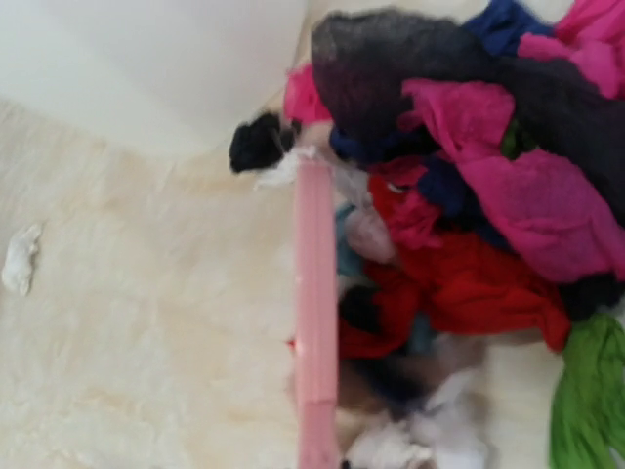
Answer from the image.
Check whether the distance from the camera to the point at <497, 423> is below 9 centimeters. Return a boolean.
False
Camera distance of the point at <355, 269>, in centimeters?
21.3 centimeters.
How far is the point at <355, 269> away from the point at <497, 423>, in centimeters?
8.8 centimeters or so.
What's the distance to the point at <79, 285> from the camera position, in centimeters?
That's 32.9 centimeters.
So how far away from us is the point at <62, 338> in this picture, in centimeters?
32.4 centimeters.
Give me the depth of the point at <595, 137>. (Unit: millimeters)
Close to 156 millimeters.
